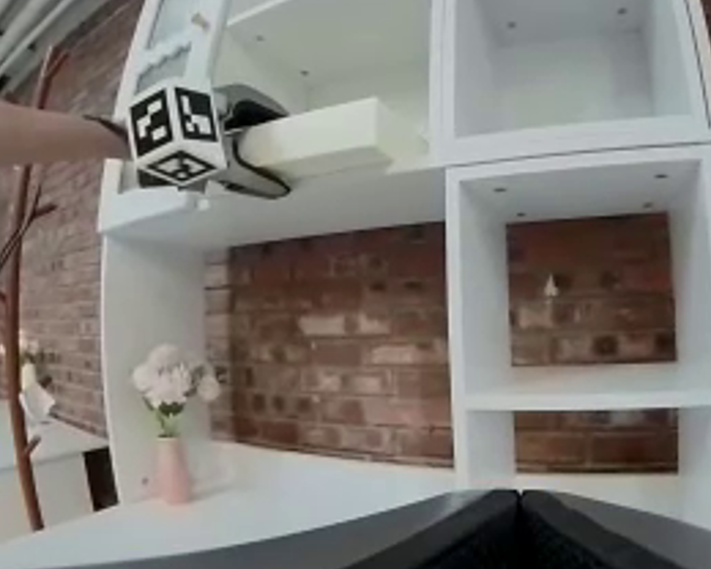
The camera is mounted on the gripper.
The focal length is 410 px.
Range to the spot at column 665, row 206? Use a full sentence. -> The range from the camera to the spot at column 665, row 206 is 44.9 centimetres.
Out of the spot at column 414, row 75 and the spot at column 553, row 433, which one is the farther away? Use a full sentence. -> Depth comparison of the spot at column 414, row 75 and the spot at column 553, row 433: the farther is the spot at column 414, row 75.
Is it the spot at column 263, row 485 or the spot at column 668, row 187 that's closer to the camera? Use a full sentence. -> Between the spot at column 263, row 485 and the spot at column 668, row 187, the one more in the foreground is the spot at column 668, row 187.
